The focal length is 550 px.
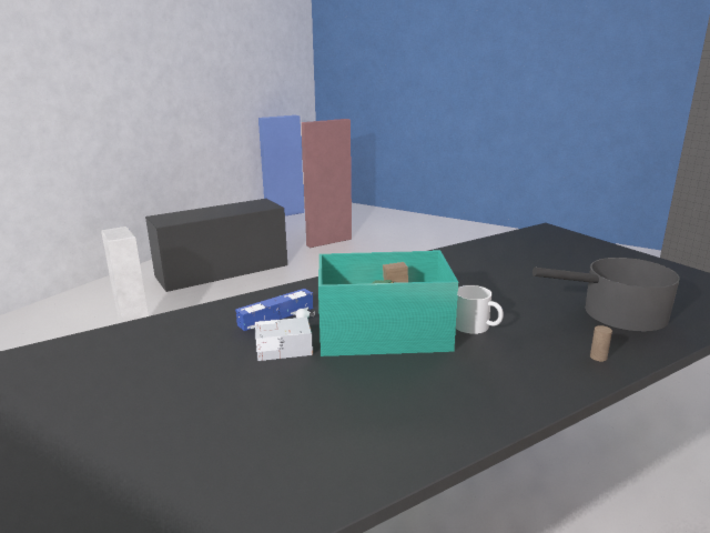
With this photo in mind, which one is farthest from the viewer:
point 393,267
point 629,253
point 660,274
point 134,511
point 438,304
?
point 629,253

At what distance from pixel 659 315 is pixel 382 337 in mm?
672

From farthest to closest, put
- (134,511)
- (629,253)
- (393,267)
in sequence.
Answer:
(629,253), (393,267), (134,511)

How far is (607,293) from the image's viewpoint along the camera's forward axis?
1.33 meters

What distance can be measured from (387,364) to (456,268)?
2.003 ft

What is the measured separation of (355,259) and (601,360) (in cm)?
60.0

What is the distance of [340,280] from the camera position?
4.506 ft

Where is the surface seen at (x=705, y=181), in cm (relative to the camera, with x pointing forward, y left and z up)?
(246.3, -156.7, 38.0)

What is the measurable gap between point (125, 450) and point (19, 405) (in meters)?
0.29

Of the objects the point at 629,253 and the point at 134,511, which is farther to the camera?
the point at 629,253

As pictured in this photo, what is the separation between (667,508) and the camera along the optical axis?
1609 millimetres

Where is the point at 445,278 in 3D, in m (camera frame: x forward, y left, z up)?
(1.282, -0.211, -0.027)

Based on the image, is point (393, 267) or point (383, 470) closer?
point (383, 470)

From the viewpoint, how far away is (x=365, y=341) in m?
1.22

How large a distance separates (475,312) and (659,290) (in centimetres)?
42.8

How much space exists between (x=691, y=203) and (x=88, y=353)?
8.381ft

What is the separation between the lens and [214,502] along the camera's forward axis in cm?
83.3

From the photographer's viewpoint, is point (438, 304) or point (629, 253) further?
point (629, 253)

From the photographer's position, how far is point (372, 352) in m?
1.23

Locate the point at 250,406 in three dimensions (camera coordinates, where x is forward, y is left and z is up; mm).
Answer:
(1056, 201, -269)

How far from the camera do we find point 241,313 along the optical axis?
133.0 cm

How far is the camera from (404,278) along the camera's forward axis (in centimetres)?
129.5

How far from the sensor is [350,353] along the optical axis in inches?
48.39
